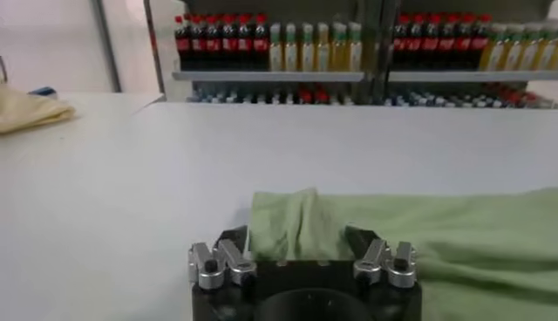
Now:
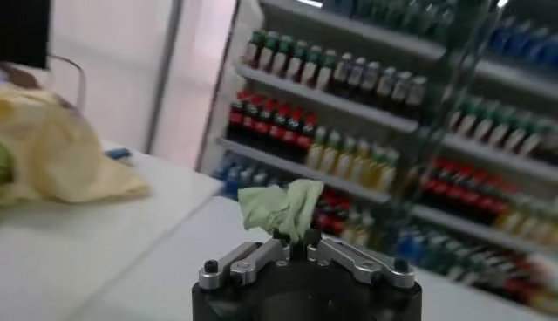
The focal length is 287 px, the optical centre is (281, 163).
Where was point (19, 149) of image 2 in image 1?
out of view
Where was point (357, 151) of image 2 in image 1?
[318, 36]
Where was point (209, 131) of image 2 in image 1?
[161, 69]
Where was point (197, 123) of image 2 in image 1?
hidden
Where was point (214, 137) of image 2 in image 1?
[172, 73]
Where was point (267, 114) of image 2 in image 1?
[213, 29]
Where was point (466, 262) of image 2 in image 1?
hidden
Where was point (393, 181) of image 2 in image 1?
[362, 57]
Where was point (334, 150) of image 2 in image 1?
[294, 44]
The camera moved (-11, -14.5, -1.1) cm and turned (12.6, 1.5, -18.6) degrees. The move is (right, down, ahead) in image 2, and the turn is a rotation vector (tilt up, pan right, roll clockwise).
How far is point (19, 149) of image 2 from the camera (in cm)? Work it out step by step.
In image 1: out of view, so can't triangulate
Depth ≈ 37.7 cm
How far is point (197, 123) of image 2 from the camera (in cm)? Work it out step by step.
In image 1: hidden, so can't triangulate
Depth ≈ 202.1 cm
